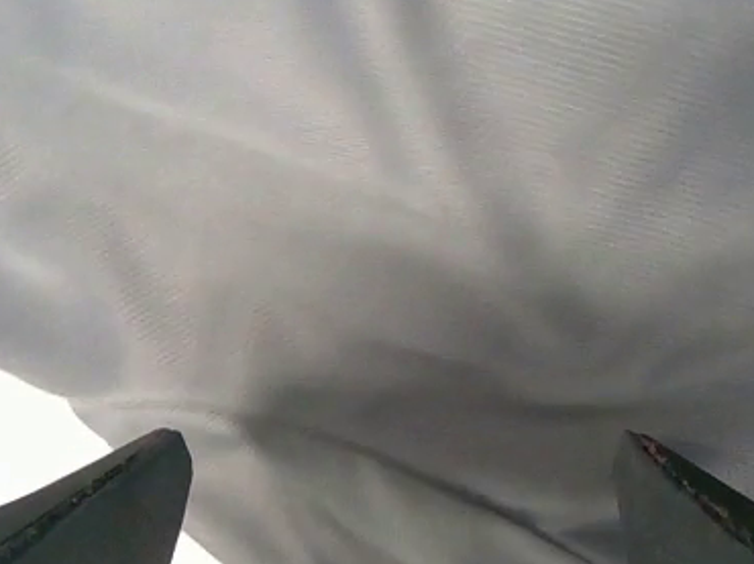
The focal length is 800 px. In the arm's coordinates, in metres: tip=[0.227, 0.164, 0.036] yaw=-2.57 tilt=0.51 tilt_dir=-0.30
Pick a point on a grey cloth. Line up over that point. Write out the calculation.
Grey cloth: pixel (400, 180)
Where the gripper would land: (448, 381)
Gap right in the picture ≈ -0.010 m
Gap up in the picture ≈ 0.043 m
Picture right, in the arm's axes = (cos(yaw), sin(yaw)) = (cos(-2.57), sin(-2.57)) = (-0.841, -0.541)
Picture up, in the arm's axes = (-sin(yaw), cos(yaw)) = (0.541, -0.841)
Move = gap right × picture right + gap up × picture up = -0.010 × (-0.841, -0.541) + 0.043 × (0.541, -0.841) = (0.032, -0.031) m
Target = tip + move = (0.227, 0.164) + (0.032, -0.031) = (0.259, 0.133) m
Distance to move = √(0.032² + (-0.031)²) = 0.045 m
Lined up already (within 0.02 m)? 0.045 ≥ 0.02, so no
